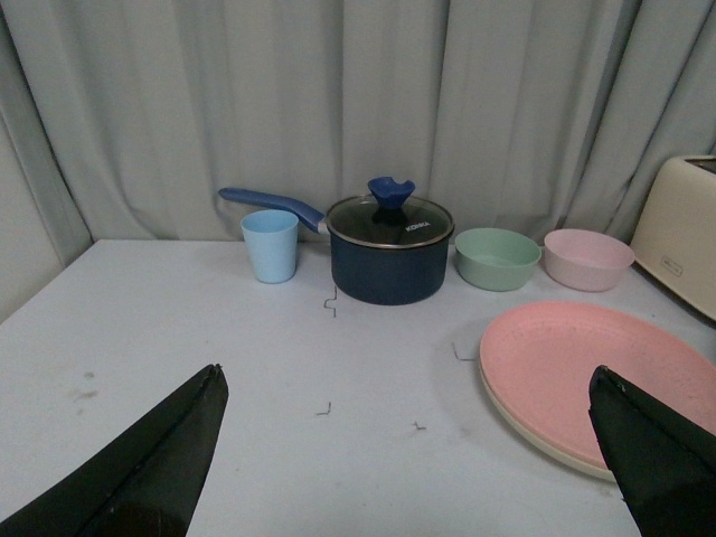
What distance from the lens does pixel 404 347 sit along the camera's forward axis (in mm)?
505

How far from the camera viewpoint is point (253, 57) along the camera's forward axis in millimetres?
548

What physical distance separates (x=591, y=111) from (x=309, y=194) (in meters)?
0.397

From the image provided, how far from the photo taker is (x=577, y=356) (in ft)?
1.577

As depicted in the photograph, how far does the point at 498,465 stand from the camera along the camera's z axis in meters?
0.376

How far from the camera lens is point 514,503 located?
347 mm

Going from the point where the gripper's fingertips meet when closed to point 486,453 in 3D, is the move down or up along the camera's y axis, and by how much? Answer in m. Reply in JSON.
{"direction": "down", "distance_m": 0.133}

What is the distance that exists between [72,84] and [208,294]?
0.313 m

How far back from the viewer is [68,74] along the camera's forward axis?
0.550 metres

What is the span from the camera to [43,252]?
61.4 cm

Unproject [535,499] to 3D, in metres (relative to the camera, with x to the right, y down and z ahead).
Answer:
(0.140, 0.177, 0.350)

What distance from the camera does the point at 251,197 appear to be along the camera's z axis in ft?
2.112

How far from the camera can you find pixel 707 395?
1.361 feet

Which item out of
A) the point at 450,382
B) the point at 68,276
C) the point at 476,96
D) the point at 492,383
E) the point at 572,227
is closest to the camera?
the point at 492,383

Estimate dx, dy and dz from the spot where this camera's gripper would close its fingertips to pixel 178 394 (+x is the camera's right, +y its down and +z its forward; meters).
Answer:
(-0.044, 0.002, -0.015)

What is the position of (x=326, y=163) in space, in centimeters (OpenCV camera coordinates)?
(-4.4, -15.7, 63.2)

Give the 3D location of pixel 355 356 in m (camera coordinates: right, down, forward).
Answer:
(-0.003, 0.090, 0.493)

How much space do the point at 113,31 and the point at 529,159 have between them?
22.29 inches

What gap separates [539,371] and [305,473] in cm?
25.6

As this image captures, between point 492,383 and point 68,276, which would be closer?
point 492,383

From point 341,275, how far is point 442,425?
0.248 metres

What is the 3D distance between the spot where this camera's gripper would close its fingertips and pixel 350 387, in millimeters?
361

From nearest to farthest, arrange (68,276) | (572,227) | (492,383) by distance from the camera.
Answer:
1. (492,383)
2. (68,276)
3. (572,227)

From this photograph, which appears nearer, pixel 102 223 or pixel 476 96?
pixel 476 96

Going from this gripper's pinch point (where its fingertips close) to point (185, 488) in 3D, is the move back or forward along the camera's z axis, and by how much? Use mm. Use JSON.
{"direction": "back", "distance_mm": 19}

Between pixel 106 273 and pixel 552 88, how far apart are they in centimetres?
66.2

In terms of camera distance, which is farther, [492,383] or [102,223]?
[102,223]
